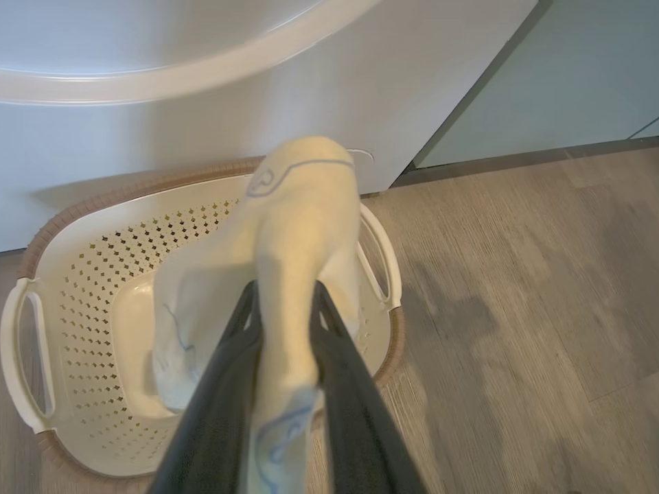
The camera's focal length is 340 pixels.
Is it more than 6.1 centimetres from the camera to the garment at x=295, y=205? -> yes
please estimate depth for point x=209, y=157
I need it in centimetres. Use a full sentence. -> As far as I can tell, point x=209, y=157 is 29.8 centimetres from the camera.
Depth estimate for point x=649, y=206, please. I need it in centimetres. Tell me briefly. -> The camera sees point x=649, y=206 at a depth of 68.3 centimetres.
